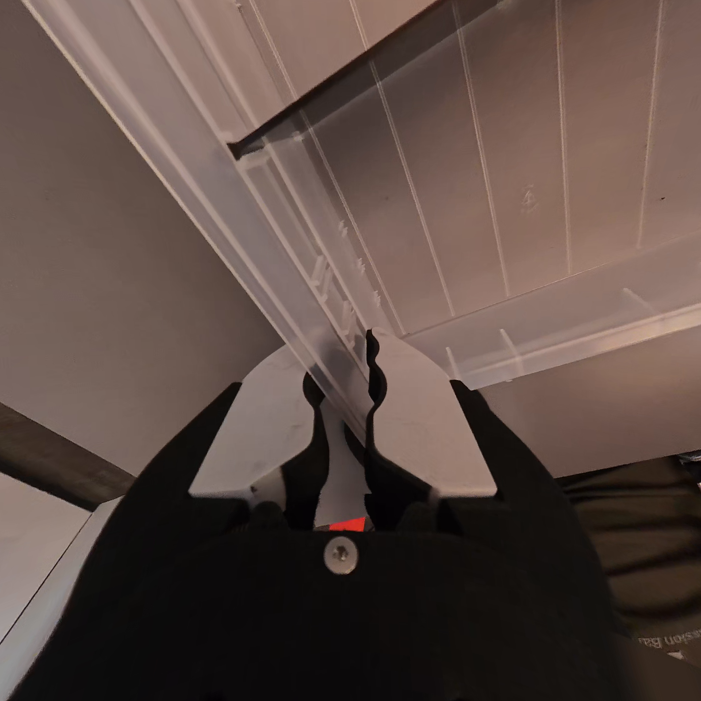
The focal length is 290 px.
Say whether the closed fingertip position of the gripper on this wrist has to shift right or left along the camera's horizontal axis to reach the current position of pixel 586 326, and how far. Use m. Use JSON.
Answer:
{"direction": "right", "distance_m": 0.123}

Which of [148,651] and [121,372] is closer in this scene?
[148,651]

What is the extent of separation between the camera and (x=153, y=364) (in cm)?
23.2

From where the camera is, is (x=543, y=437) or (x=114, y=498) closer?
(x=543, y=437)

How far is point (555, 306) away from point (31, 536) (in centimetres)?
274.0

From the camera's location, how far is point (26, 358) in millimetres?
232

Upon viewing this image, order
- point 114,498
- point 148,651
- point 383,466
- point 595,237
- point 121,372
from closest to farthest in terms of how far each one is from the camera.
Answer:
point 148,651
point 383,466
point 595,237
point 121,372
point 114,498

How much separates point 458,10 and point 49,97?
18.1 cm

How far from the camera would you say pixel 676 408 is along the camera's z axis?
0.241 m

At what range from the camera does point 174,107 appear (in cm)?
6.8

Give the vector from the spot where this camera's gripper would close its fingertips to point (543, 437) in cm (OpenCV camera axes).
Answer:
(17.8, 8.8, 12.6)

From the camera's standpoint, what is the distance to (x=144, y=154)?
0.063 meters

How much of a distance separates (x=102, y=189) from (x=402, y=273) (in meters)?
0.169

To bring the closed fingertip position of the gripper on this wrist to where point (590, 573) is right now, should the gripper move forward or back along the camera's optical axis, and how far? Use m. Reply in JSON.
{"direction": "back", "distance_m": 0.093}

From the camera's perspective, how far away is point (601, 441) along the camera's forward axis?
0.886 feet

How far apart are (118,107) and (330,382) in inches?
3.45

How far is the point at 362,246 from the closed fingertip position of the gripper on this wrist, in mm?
59

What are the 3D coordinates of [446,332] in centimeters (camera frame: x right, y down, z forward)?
(6.3, -1.2, 19.3)

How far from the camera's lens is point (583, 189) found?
149 millimetres

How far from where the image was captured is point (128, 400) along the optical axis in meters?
0.258

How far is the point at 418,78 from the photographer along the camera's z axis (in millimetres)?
126

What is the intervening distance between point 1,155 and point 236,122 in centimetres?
15.5

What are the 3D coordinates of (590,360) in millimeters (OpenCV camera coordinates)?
(176, 7, 215)

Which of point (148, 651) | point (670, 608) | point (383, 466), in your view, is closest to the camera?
point (148, 651)

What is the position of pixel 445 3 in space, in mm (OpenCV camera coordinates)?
(37, -134, 113)

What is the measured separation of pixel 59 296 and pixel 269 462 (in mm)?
226

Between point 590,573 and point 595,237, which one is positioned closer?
point 590,573
